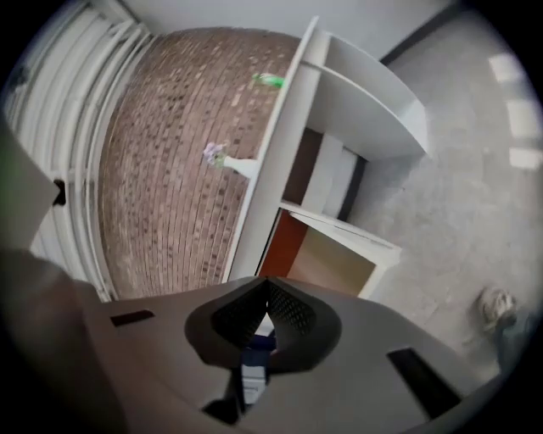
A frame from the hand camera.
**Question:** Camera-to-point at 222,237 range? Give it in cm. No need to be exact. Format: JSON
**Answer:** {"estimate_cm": 94}

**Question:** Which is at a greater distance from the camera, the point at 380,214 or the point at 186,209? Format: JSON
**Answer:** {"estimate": "point at 186,209"}

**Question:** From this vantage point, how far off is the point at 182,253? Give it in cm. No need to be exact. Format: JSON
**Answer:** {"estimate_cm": 95}

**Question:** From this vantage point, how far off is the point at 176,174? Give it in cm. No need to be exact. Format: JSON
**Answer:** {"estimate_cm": 80}

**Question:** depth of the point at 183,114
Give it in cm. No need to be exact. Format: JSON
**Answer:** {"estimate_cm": 70}

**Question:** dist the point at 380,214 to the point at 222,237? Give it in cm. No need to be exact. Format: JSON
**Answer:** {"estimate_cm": 108}

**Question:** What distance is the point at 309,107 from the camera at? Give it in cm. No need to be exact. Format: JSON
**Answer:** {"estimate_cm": 31}

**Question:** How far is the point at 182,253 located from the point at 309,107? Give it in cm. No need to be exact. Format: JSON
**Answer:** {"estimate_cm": 127}

